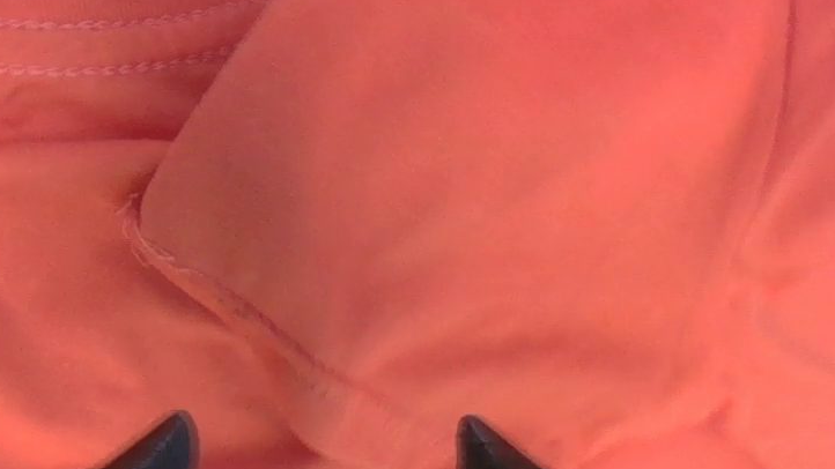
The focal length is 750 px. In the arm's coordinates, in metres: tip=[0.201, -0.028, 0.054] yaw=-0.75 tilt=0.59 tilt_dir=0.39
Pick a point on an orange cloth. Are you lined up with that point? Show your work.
Orange cloth: at (582, 186)
Going straight down, the gripper lands at: (281, 359)
Offset right in the image ≈ 0.079 m
Offset up in the image ≈ 0.040 m
Image right, in the arm's axes = (cos(yaw), sin(yaw)) = (cos(-0.75), sin(-0.75)) = (0.732, -0.682)
Image up, in the arm's axes = (-sin(yaw), cos(yaw)) = (0.682, 0.732)
Move = offset right × image right + offset up × image up = 0.079 × (0.732, -0.682) + 0.040 × (0.682, 0.732) = (0.085, -0.025) m
Goal = tip + move = (0.201, -0.028) + (0.085, -0.025) = (0.286, -0.053) m
Distance to move = √(0.085² + (-0.025)²) = 0.089 m
Lined up (within 0.02 m)? 0.089 ≥ 0.02, so no
